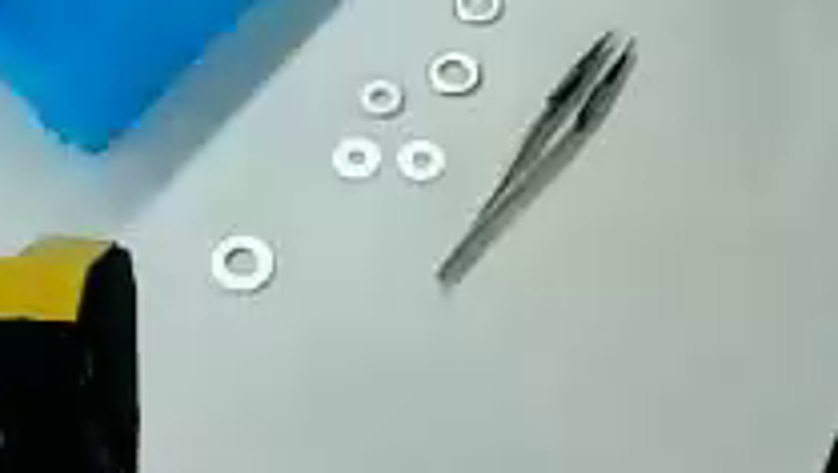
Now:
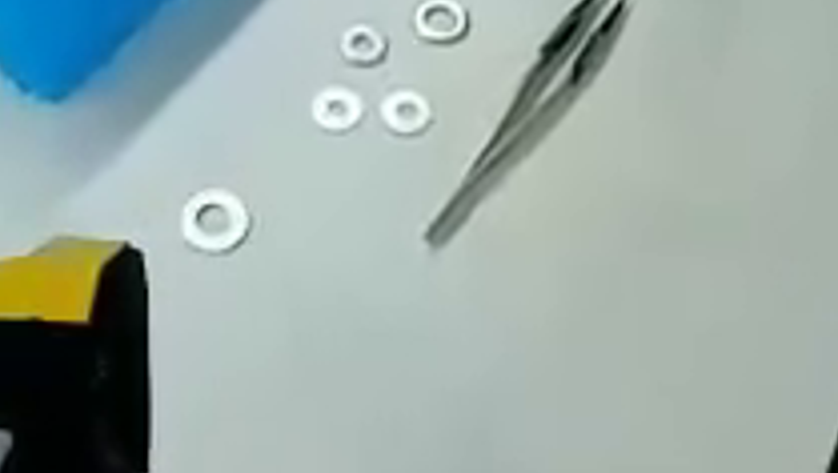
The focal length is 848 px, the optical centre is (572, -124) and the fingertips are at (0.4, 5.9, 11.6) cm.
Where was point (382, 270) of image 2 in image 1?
[397, 307]
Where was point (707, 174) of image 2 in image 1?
[708, 217]
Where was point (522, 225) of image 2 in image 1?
[531, 264]
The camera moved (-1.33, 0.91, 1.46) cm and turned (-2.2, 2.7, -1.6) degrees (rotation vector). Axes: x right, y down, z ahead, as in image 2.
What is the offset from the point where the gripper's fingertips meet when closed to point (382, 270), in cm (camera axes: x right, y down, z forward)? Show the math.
Match in image 1: (397, 307)
Lens distortion: too large to triangulate
Estimated depth ~ 21.2 cm
Right of the camera ~ -5.2 cm
Down from the camera ~ 10.9 cm
From the fingertips = (right, down, depth) - fingertips = (-5.2, 10.9, 21.2) - (0.4, 5.9, 11.6) = (-5.6, 5.0, 9.6) cm
Between the fingers? no
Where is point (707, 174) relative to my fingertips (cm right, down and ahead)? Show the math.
Match in image 1: (708, 217)
Lens distortion: large, but it mostly cancels out here
With the camera's turn undone = (708, 217) rotated by (2.2, -2.7, 1.6) degrees = (657, 181)
Parallax in x = 657 - 707 = -50 px
Pixels from centre = 657 - 572 = 85 px
Depth = (focal length * move right - pixels from centre * move ahead) / parallax = (848 * (-1.33) - 85 * 1.46) / (-50) = (-1127.84 - 124.1) / (-50) = -1251.94 / (-50) = 25.0 cm
Right of the camera ~ 4.2 cm
Down from the camera ~ 9.3 cm
From the fingertips = (right, down, depth) - fingertips = (4.2, 9.3, 25.0) - (0.4, 5.9, 11.6) = (3.8, 3.4, 13.4) cm
Between the fingers? no
